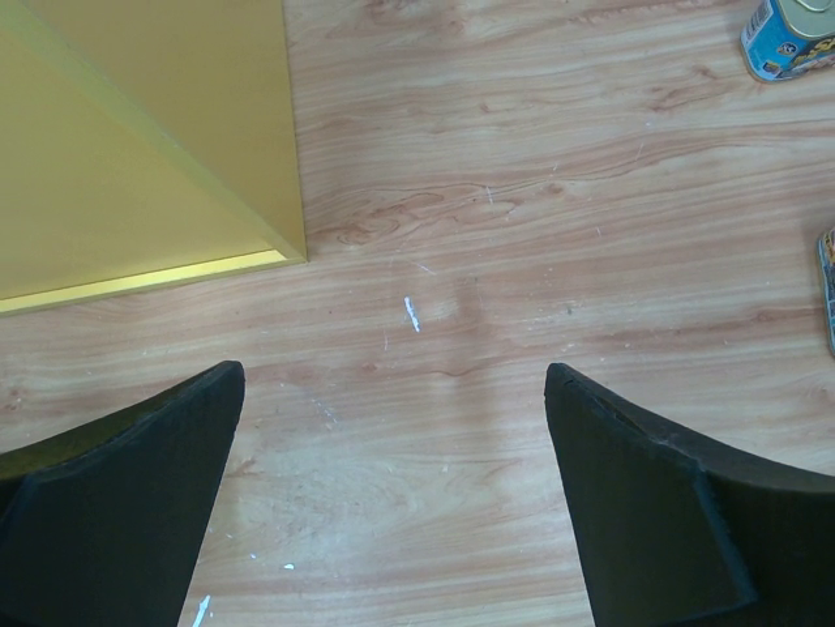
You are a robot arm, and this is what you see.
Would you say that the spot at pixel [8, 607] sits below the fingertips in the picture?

Yes.

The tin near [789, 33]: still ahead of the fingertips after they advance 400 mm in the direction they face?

no

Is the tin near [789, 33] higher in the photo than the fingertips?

Yes.

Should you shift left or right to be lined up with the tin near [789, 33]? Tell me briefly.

Aligning the TCP with the tin near [789, 33] requires a shift to the right.

